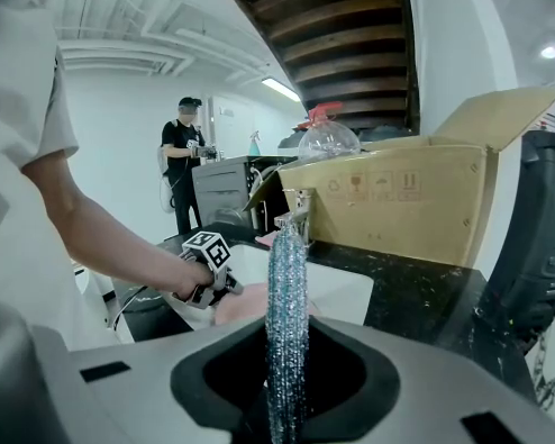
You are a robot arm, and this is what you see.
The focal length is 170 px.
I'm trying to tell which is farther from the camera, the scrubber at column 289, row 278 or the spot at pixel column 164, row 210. The spot at pixel column 164, row 210.
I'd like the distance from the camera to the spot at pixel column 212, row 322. 25.5 cm.
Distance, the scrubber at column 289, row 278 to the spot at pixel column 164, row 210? 241.1 cm.
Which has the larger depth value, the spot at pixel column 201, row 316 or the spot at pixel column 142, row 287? The spot at pixel column 142, row 287.
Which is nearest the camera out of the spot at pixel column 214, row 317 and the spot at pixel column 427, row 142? The spot at pixel column 214, row 317.
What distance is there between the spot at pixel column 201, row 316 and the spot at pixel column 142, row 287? 20.9 cm.
